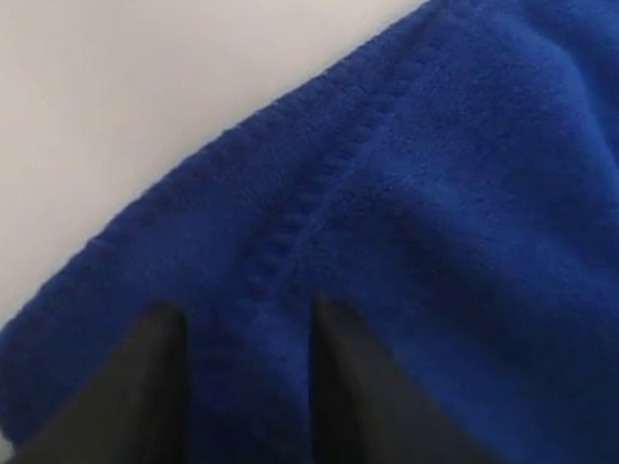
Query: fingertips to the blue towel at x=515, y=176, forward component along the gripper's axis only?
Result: 4.0 centimetres ahead.
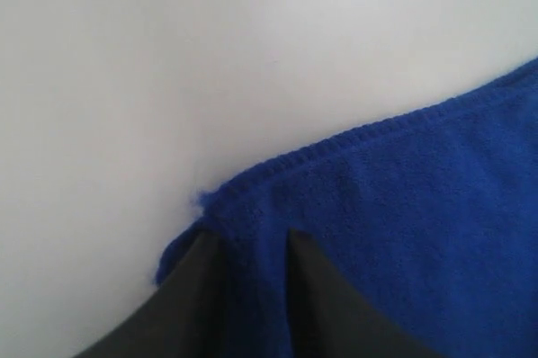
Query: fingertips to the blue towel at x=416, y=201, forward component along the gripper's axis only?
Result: 4.0 centimetres ahead.
